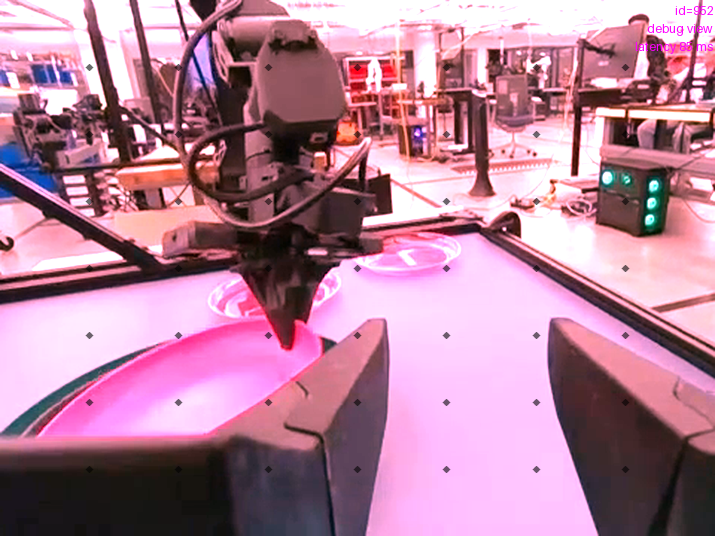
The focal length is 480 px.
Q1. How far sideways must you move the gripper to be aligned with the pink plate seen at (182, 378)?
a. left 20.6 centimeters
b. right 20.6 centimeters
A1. a

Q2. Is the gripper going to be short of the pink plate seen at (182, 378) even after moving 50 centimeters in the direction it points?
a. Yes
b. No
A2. b

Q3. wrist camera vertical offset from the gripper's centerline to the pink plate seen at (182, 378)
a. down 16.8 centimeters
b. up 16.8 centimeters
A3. a

